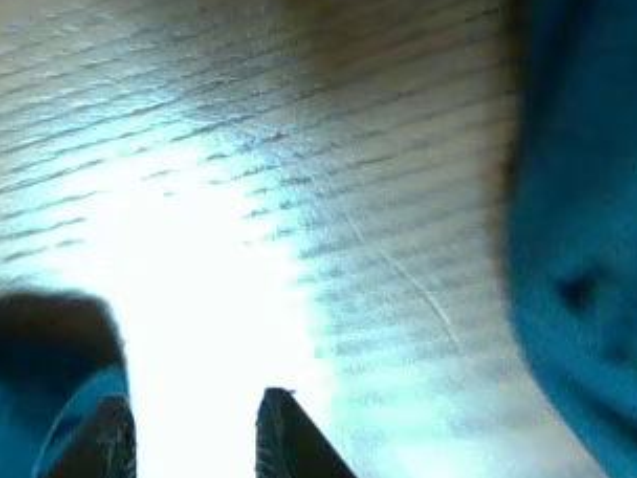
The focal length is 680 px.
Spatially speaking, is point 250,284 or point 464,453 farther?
point 464,453

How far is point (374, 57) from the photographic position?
129 mm

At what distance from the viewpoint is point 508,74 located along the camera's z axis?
0.435 ft

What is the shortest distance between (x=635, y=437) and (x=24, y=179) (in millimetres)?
140

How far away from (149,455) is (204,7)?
0.365ft

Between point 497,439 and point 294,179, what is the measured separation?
0.269ft

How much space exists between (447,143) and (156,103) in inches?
2.26

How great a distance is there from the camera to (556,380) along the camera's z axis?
155mm

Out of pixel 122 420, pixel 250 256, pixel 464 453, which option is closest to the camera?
pixel 122 420

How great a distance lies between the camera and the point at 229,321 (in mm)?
154

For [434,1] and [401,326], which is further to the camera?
[401,326]

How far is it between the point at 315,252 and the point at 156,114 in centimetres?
4.4

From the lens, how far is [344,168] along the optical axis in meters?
0.14

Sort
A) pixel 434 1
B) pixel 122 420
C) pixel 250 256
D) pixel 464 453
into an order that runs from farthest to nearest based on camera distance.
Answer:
pixel 464 453 → pixel 250 256 → pixel 434 1 → pixel 122 420

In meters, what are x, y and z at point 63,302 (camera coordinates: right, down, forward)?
(-0.058, 0.015, 0.149)

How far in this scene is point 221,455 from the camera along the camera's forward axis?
0.17m

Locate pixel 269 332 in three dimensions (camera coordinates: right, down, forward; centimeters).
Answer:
(-1.2, 2.1, 15.5)

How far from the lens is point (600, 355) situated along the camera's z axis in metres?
0.15

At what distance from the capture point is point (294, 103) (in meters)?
0.13

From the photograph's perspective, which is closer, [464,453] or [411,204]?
[411,204]

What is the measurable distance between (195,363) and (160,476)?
0.04 metres

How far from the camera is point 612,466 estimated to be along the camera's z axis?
16.4cm

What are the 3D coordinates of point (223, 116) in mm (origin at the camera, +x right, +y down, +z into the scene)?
(-19, -24, 132)
